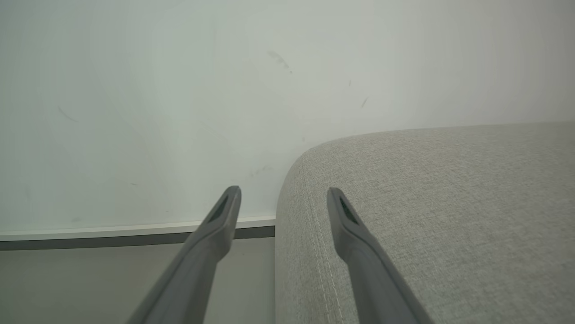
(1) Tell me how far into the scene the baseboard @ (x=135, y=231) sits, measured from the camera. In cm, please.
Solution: 56.6 cm
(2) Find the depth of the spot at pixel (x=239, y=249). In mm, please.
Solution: 571 mm
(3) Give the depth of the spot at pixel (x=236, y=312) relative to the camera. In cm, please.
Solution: 43.8 cm
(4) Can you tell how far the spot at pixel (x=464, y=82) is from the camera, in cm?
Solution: 41.1 cm
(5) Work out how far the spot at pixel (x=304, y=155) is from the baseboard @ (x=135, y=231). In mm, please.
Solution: 521 mm
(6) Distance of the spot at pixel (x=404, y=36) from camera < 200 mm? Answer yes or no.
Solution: No
